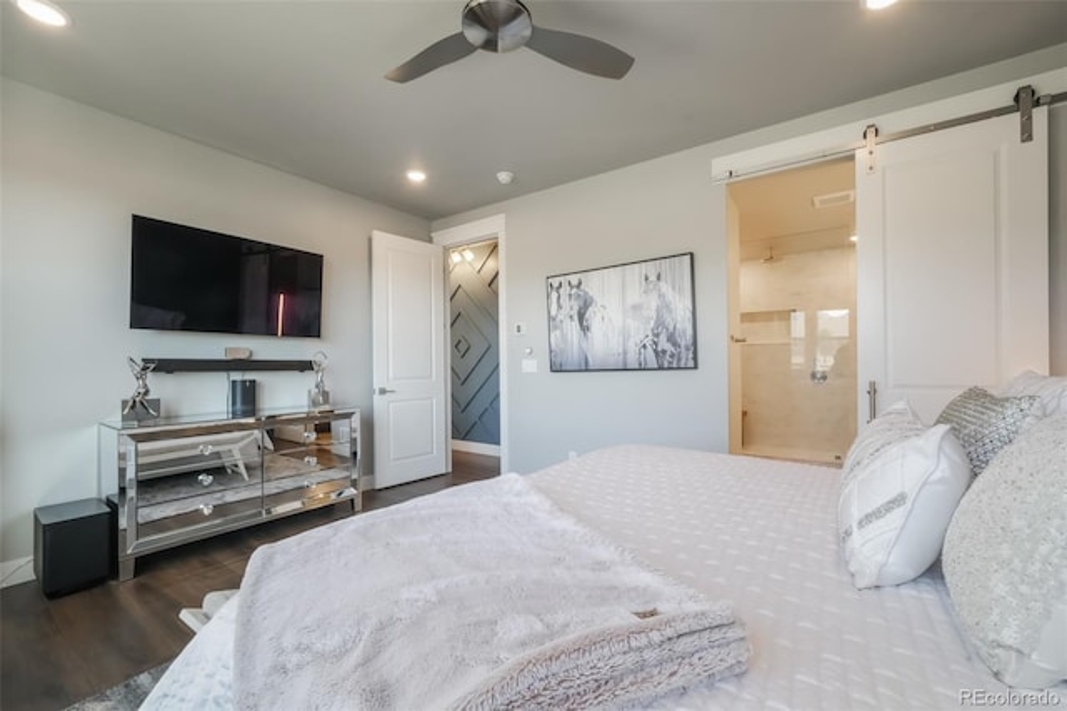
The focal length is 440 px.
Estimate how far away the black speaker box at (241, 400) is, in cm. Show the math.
Edges: (243, 378), (243, 417)
True size ≈ 27.0 cm
Apparent size = 417 - 378 = 39 px
Distance from the camera = focal length × true size / apparent size = 440 × 27.0 / 39 = 304.6 cm
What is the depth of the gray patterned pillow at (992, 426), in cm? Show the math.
Edges: (1036, 397), (970, 466)
True size ≈ 21.4 cm
Apparent size = √((1036 - 970)² + (466 - 397)²) = 95 px
Distance from the camera = focal length × true size / apparent size = 440 × 21.4 / 95 = 99.1 cm
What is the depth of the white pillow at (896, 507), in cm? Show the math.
Edges: (929, 426), (860, 589)
True size ≈ 34.4 cm
Apparent size = √((929 - 860)² + (589 - 426)²) = 177 px
Distance from the camera = focal length × true size / apparent size = 440 × 34.4 / 177 = 85.5 cm
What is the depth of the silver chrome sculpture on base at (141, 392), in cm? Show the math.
Edges: (144, 360), (138, 422)
True size ≈ 36.2 cm
Apparent size = √((144 - 138)² + (422 - 360)²) = 62 px
Distance from the camera = focal length × true size / apparent size = 440 × 36.2 / 62 = 256.9 cm
